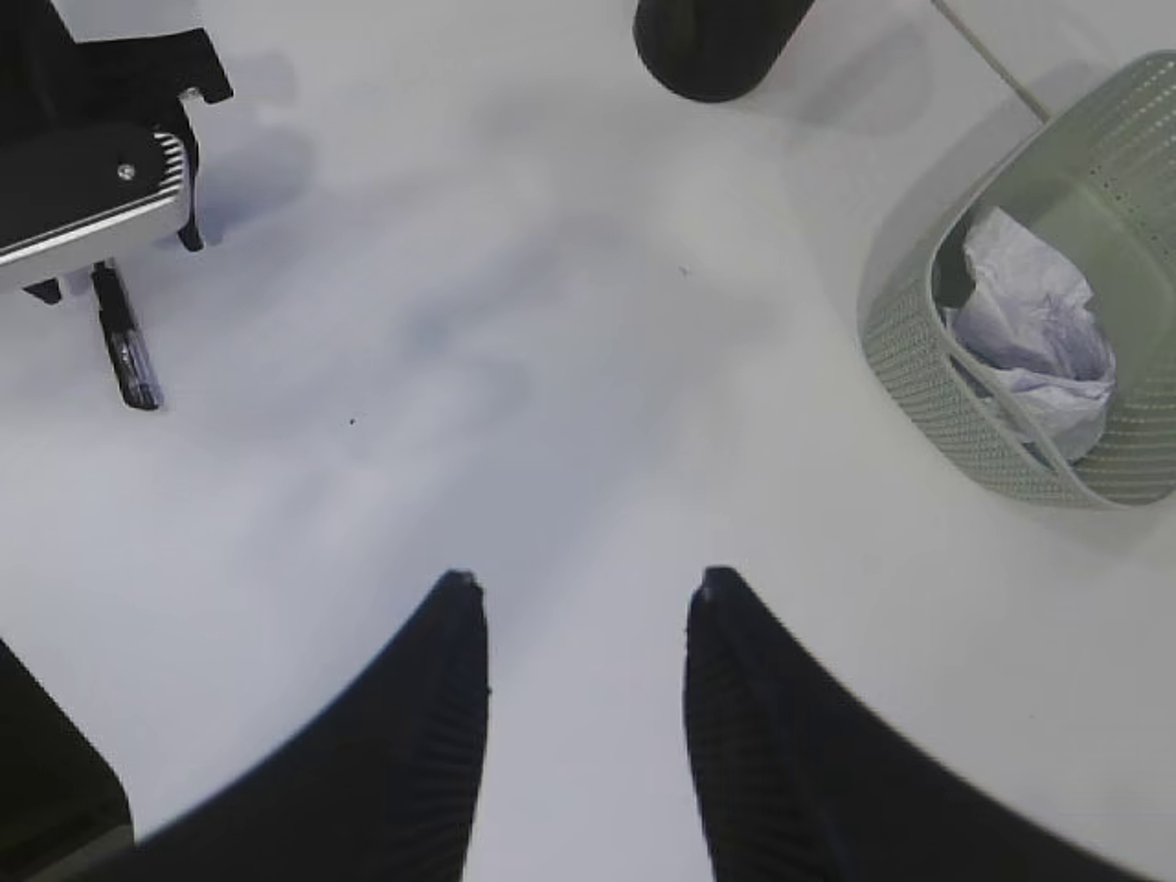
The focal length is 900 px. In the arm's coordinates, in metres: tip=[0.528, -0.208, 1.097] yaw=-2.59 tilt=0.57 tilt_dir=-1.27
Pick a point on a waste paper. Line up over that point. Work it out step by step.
Waste paper: pixel (1031, 315)
Spot straight below the gripper: (465, 537)
Offset right in the image ≈ 0.269 m
Offset up in the image ≈ 0.105 m
Image right, in the arm's axes = (cos(yaw), sin(yaw)) = (cos(-2.59), sin(-2.59)) = (-0.852, -0.524)
Image up, in the arm's axes = (-sin(yaw), cos(yaw)) = (0.524, -0.852)
Move = offset right × image right + offset up × image up = 0.269 × (-0.852, -0.524) + 0.105 × (0.524, -0.852) = (-0.174, -0.230) m
Goal = tip + move = (0.528, -0.208) + (-0.174, -0.230) = (0.354, -0.438) m
Distance to move = √((-0.174)² + (-0.230)²) = 0.288 m
Lined up to begin with (within 0.02 m)? 0.288 ≥ 0.02, so no
